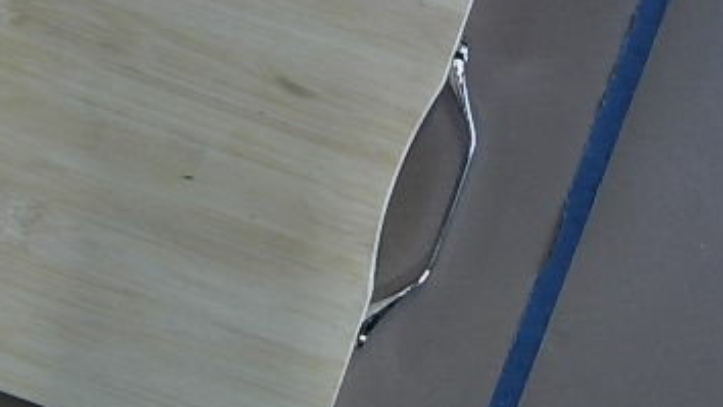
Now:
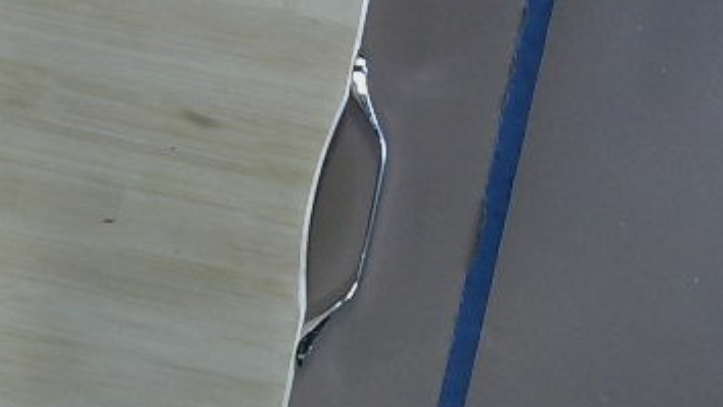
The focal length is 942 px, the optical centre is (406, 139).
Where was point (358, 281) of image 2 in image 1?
[430, 269]
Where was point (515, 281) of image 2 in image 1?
[586, 289]
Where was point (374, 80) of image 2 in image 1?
[471, 70]
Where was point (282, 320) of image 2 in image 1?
[349, 298]
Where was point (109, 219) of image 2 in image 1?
[188, 176]
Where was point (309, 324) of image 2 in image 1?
[375, 305]
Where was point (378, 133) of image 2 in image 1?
[469, 124]
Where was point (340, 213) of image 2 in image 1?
[419, 199]
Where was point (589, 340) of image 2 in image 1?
[652, 358]
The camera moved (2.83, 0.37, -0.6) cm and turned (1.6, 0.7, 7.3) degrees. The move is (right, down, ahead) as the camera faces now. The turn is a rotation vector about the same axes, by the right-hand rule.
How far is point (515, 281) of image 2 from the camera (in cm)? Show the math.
Same point in image 1: (586, 289)
Lens distortion: small
Corrected for the turn = (586, 289) rotated by (-1.6, -0.7, -7.3) degrees = (594, 292)
Shift in x = 594 - 515 = 79 px
Pixels from centre = 594 - 406 = 188 px
Depth = (focal length × move right - pixels from centre × move ahead) / shift = (942 × 2.83 - 188 × (-0.6)) / 79 = (2665.86 - (-112.8)) / 79 = 2778.66 / 79 = 35.2 cm
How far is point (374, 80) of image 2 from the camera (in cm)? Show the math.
Same point in image 1: (471, 70)
Lens distortion: small
Corrected for the turn = (471, 70) rotated by (-1.6, -0.7, -7.3) degrees = (452, 89)
Shift in x = 452 - 374 = 78 px
Pixels from centre = 452 - 406 = 46 px
Depth = (focal length × move right - pixels from centre × move ahead) / shift = (942 × 2.83 - 46 × (-0.6)) / 78 = (2665.86 - (-27.6)) / 78 = 2693.46 / 78 = 34.5 cm
